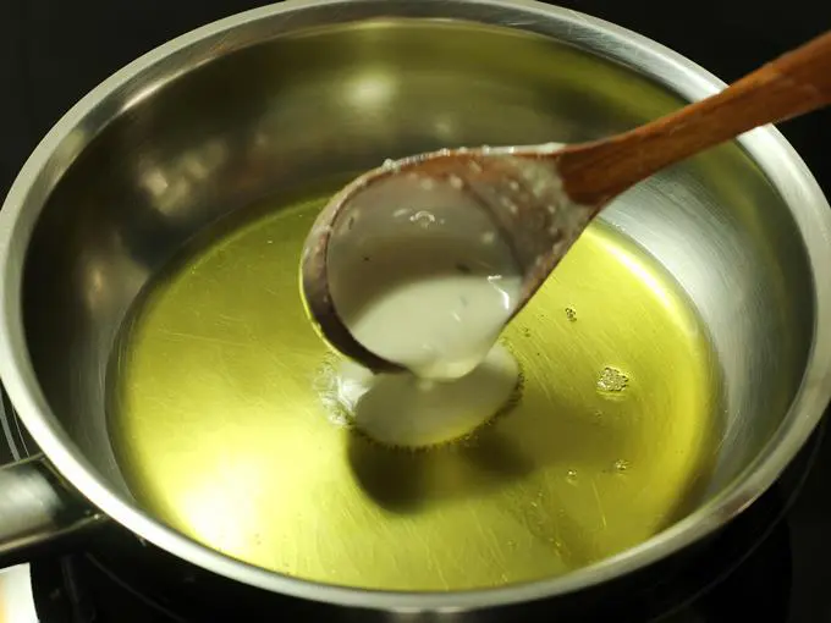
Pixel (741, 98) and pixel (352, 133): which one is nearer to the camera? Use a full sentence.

Looking at pixel (741, 98) and pixel (352, 133), the camera sits closer to pixel (741, 98).

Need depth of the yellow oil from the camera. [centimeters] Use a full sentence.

Seen from the camera, the yellow oil lies at a depth of 47.7 cm.

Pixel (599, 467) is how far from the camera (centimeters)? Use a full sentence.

Pixel (599, 467) lies at roughly 48.5 cm from the camera.

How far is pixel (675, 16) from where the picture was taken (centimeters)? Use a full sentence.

The picture puts pixel (675, 16) at a depth of 58.7 cm.

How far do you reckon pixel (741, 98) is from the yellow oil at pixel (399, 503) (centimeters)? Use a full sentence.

The straight-line distance between pixel (741, 98) and the yellow oil at pixel (399, 503) is 14.8 cm.

